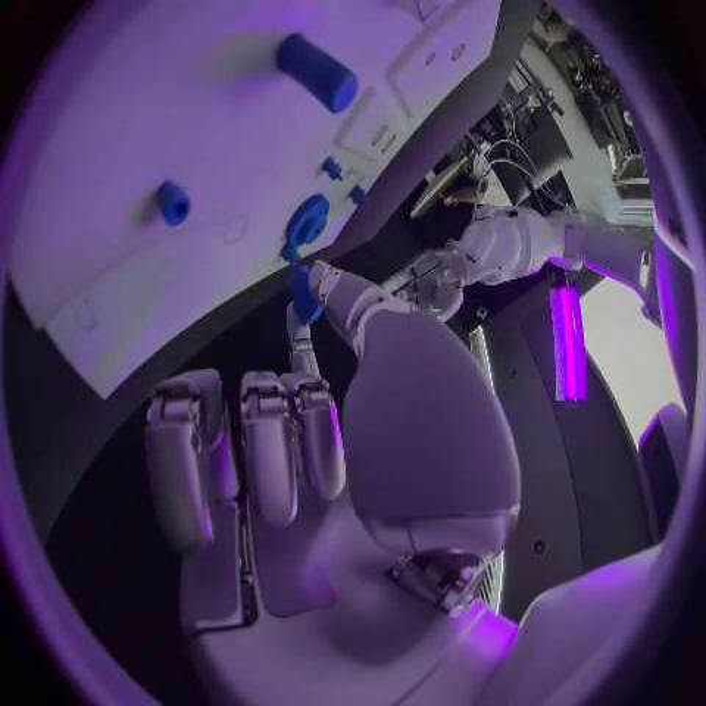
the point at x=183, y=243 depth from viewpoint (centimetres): 9.3
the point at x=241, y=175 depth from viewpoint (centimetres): 9.4
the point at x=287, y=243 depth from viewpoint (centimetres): 21.7
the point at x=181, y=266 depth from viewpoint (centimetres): 10.5
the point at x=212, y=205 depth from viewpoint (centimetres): 9.3
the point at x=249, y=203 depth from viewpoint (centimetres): 12.2
